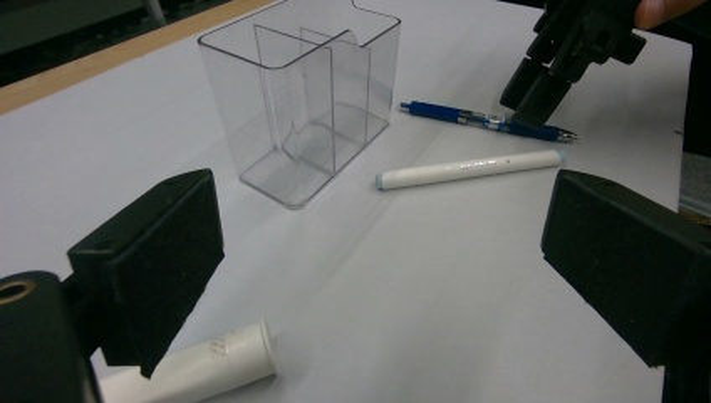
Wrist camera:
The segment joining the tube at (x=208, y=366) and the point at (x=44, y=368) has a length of 0.13 m.
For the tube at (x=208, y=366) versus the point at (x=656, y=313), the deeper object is the tube at (x=208, y=366).
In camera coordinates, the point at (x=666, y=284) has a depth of 0.06 m.
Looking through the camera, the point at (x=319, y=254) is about 0.22 m away.
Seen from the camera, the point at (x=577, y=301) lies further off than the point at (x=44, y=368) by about 0.16 m.
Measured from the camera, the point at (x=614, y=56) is 0.24 m away.
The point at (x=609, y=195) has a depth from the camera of 0.07 m.
